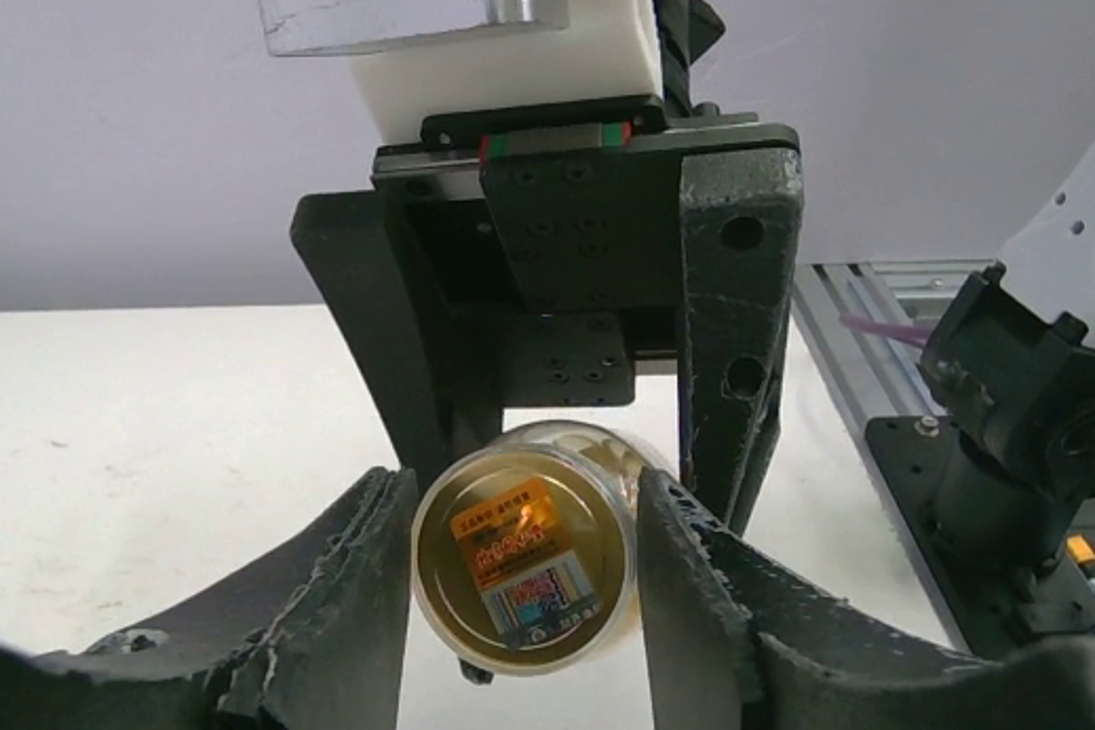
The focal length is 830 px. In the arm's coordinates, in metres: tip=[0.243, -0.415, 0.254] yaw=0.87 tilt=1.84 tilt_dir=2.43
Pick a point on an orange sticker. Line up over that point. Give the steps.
Orange sticker: pixel (513, 530)
Where the gripper would land: (526, 490)
Offset right in the image: about -0.002 m
Offset up in the image: about -0.010 m
Image right, in the arm's axes = (cos(yaw), sin(yaw)) = (cos(0.87), sin(0.87)) = (0.645, 0.764)
Image up, in the arm's axes = (-sin(yaw), cos(yaw)) = (-0.764, 0.645)
Move = offset right * image right + offset up * image up = -0.002 * (0.645, 0.764) + (-0.010) * (-0.764, 0.645) = (0.006, -0.008) m
New position = tip + move = (0.243, -0.415) + (0.006, -0.008) = (0.249, -0.423) m
Length of the move = sqrt(0.006^2 + (-0.008)^2) = 0.010 m
Lined up before moving (within 0.02 m)? 0.010 < 0.02, so yes
